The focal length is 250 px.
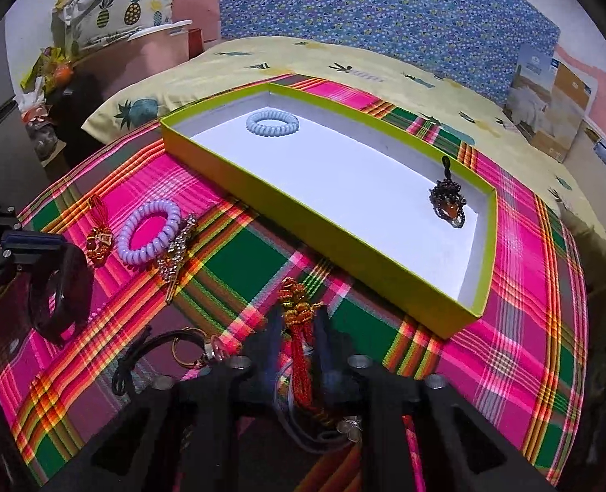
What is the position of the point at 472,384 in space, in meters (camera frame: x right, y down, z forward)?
(0.102, 0.082, 0.107)

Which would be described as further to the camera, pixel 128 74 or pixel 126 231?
pixel 128 74

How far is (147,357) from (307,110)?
272 mm

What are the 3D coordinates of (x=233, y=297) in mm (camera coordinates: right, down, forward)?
(-37, 28, 129)

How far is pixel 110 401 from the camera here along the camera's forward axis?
8.1 centimetres

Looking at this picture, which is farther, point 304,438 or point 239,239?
point 239,239

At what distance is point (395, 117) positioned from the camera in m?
0.303

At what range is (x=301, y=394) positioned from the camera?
9.8 cm

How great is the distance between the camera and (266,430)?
0.297 feet

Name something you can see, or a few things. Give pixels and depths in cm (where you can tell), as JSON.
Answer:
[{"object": "pale blue coil hair tie", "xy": [272, 122]}, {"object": "dark beaded charm", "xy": [447, 202], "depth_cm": 18.0}, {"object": "red knotted tassel", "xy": [298, 315], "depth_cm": 11.7}]

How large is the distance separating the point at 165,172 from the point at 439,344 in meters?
0.239

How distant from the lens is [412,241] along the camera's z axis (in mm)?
165

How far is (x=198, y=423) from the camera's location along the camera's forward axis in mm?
49

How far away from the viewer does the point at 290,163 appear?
20.2 cm

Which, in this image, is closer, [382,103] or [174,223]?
[174,223]

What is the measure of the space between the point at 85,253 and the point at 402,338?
0.217 metres

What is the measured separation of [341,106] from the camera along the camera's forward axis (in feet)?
0.751

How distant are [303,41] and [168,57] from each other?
676 mm
